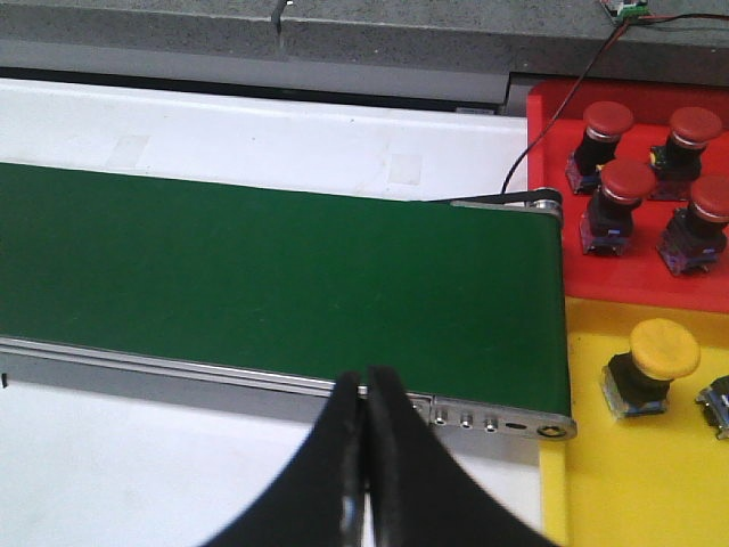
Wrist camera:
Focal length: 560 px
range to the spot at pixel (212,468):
15 in
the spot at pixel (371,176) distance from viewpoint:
21 in
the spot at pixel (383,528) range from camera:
3 in
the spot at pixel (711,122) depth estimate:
17 in
